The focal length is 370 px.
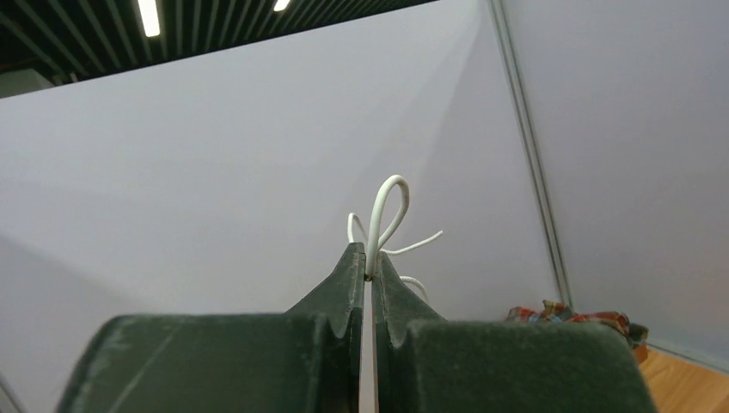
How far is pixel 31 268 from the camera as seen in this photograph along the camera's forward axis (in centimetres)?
56.5

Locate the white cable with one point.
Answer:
(395, 178)

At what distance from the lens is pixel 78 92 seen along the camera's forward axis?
0.57 metres

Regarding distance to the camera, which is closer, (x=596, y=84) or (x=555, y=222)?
(x=596, y=84)

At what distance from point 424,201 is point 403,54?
0.34 meters

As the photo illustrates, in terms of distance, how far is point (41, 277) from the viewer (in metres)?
0.57

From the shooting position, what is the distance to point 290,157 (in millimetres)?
737

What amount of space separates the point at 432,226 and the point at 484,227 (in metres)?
0.17

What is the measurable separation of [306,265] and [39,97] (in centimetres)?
51.0

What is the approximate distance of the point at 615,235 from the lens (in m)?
0.94

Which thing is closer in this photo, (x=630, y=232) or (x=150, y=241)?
(x=150, y=241)

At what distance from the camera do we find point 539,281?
1109 millimetres

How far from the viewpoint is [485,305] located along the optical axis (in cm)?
101.1

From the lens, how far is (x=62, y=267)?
0.58m

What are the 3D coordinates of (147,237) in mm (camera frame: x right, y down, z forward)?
(-384, 47, 633)

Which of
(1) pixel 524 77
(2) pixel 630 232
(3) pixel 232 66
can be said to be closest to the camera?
(3) pixel 232 66

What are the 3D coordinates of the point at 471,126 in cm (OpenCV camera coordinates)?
(25.7, -21.3, 94.9)

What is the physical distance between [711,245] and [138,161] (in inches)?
44.18
